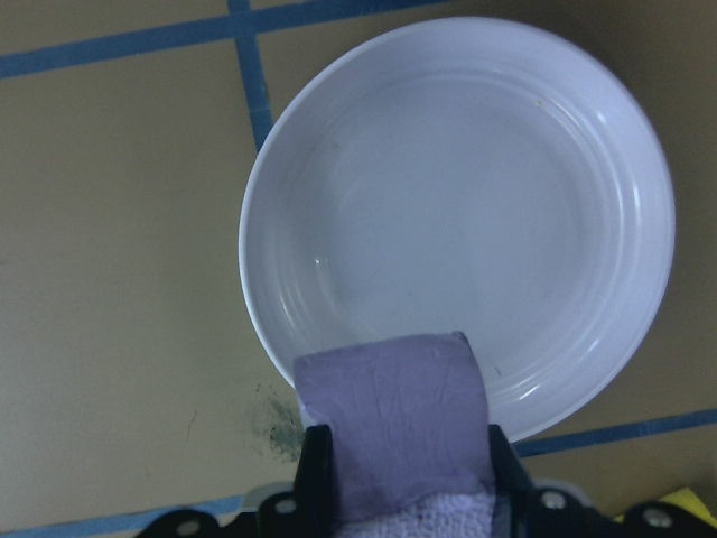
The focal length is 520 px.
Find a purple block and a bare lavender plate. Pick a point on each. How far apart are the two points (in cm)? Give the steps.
Purple block: pixel (396, 420), depth ~ 13.7 cm
Bare lavender plate: pixel (472, 214), depth ~ 25.4 cm
Gap in the image plane ~ 8.0 cm
Depth gap = 25.4 - 13.7 = 11.7 cm
Total distance = sqrt(gap in the image plane**2 + depth gap**2) = sqrt(8.0**2 + 11.7**2) = 14.2 cm
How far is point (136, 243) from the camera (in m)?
0.25
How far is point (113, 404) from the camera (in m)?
0.27
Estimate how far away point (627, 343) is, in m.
0.25
